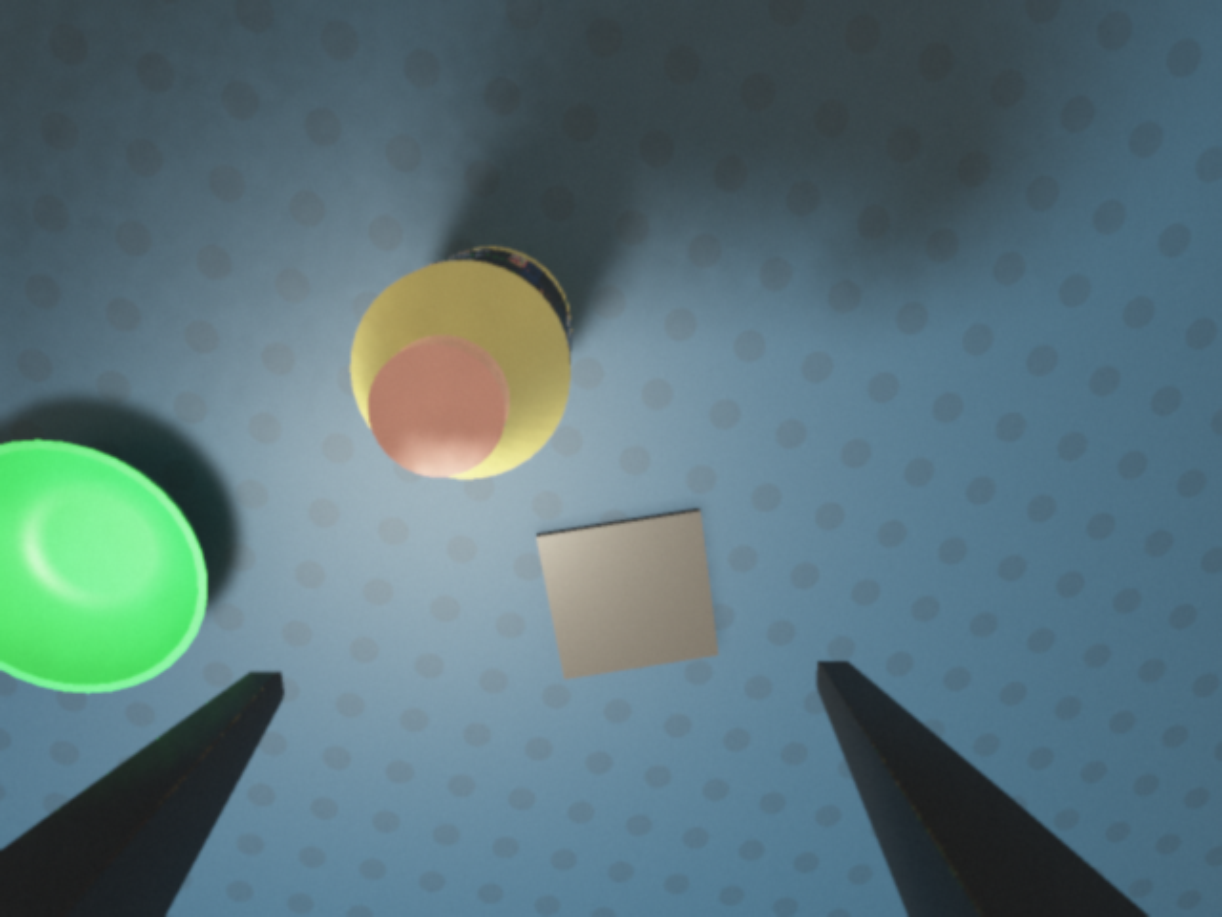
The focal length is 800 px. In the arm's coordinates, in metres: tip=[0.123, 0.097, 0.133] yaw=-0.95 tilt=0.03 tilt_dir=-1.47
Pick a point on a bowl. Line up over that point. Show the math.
Bowl: pixel (92, 570)
Going straight down, the gripper lands at: (562, 447)
Offset right in the picture ≈ -0.189 m
Offset up in the picture ≈ -0.046 m
Picture right, in the arm's axes = (cos(yaw), sin(yaw)) = (cos(-0.95), sin(-0.95)) = (0.582, -0.813)
Picture up, in the arm's axes = (-sin(yaw), cos(yaw)) = (0.813, 0.582)
Move = offset right × picture right + offset up × picture up = -0.189 × (0.582, -0.813) + (-0.046) × (0.813, 0.582) = (-0.147, 0.127) m
New position = tip + move = (0.123, 0.097) + (-0.147, 0.127) = (-0.024, 0.224) m
Distance to move = √((-0.147)² + 0.127²) = 0.194 m
Lined up before moving (within 0.02 m)? 0.194 ≥ 0.02, so no
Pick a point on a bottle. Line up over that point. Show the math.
Bottle: pixel (453, 371)
Going straight down, the gripper lands at: (562, 447)
Offset right in the picture ≈ -0.020 m
Offset up in the picture ≈ 0.056 m
Picture right, in the arm's axes = (cos(yaw), sin(yaw)) = (cos(-0.95), sin(-0.95)) = (0.582, -0.813)
Picture up, in the arm's axes = (-sin(yaw), cos(yaw)) = (0.813, 0.582)
Move = offset right × picture right + offset up × picture up = -0.020 × (0.582, -0.813) + 0.056 × (0.813, 0.582) = (0.034, 0.049) m
New position = tip + move = (0.123, 0.097) + (0.034, 0.049) = (0.157, 0.146) m
Distance to move = √(0.034² + 0.049²) = 0.060 m
Lined up before moving (within 0.02 m)? 0.060 ≥ 0.02, so no
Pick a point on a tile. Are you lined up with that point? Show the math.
Tile: pixel (629, 593)
Going straight down, the gripper lands at: (562, 447)
Offset right in the picture ≈ 0.026 m
Offset up in the picture ≈ -0.064 m
Picture right, in the arm's axes = (cos(yaw), sin(yaw)) = (cos(-0.95), sin(-0.95)) = (0.582, -0.813)
Picture up, in the arm's axes = (-sin(yaw), cos(yaw)) = (0.813, 0.582)
Move = offset right × picture right + offset up × picture up = 0.026 × (0.582, -0.813) + (-0.064) × (0.813, 0.582) = (-0.037, -0.058) m
New position = tip + move = (0.123, 0.097) + (-0.037, -0.058) = (0.086, 0.039) m
Distance to move = √((-0.037)² + (-0.058)²) = 0.069 m
Lined up (within 0.02 m)? 0.069 ≥ 0.02, so no
